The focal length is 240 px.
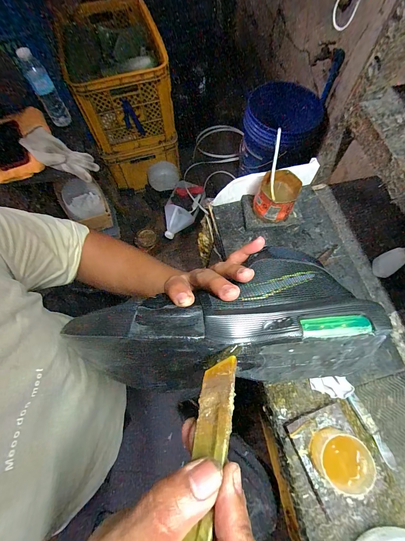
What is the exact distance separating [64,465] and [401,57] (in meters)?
0.68

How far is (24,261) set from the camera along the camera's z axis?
30.1 centimetres

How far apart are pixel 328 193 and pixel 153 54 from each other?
0.90 meters

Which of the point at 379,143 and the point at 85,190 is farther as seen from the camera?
the point at 85,190

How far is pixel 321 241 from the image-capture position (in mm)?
522

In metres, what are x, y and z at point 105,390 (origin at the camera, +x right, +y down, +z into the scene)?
(-0.151, 0.187, 0.380)

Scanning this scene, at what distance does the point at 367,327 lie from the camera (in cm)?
18.8

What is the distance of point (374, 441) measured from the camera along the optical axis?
1.233ft

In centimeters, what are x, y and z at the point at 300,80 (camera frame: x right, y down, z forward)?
(37.3, -71.9, 93.0)

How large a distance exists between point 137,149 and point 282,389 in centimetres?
110.7

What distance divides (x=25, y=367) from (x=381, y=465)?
0.50 m

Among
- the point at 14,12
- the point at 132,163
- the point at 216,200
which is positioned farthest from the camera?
the point at 132,163

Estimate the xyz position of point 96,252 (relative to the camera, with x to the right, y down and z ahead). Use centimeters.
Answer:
(-17.0, -2.9, 39.1)

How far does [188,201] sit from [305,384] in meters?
0.96

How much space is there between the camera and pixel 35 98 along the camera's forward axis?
0.72 metres

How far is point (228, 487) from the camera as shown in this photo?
0.12 m

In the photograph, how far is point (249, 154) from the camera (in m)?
1.14

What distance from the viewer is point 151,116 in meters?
1.01

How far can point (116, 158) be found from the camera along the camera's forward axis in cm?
113.1

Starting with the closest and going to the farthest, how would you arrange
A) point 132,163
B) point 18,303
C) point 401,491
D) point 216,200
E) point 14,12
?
point 18,303, point 401,491, point 216,200, point 14,12, point 132,163

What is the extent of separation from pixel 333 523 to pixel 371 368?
0.754 feet

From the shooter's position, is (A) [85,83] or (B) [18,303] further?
(A) [85,83]

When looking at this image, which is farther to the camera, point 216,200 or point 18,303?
point 216,200
